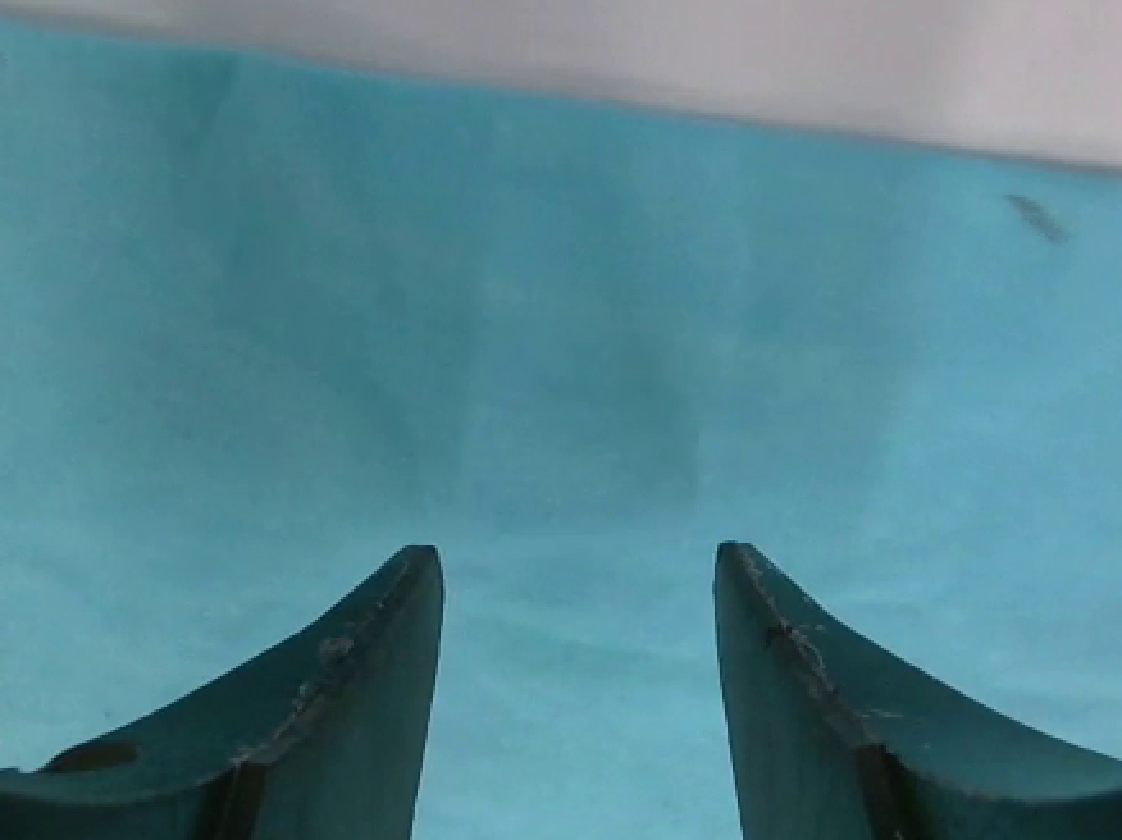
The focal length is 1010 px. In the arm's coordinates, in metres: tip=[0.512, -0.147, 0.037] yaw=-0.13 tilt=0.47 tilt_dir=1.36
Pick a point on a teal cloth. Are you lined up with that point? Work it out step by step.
Teal cloth: pixel (162, 331)
Where the gripper would land: (567, 492)
Offset right in the image ≈ -0.062 m
Offset up in the image ≈ 0.029 m
Image right, in the arm's axes = (cos(yaw), sin(yaw)) = (cos(-0.13), sin(-0.13)) = (0.992, -0.130)
Image up, in the arm's axes = (-sin(yaw), cos(yaw)) = (0.130, 0.992)
Move = offset right × image right + offset up × image up = -0.062 × (0.992, -0.130) + 0.029 × (0.130, 0.992) = (-0.058, 0.037) m
Target = tip + move = (0.512, -0.147) + (-0.058, 0.037) = (0.454, -0.110) m
Distance to move = √((-0.058)² + 0.037²) = 0.069 m
Lined up (within 0.02 m)? 0.069 ≥ 0.02, so no
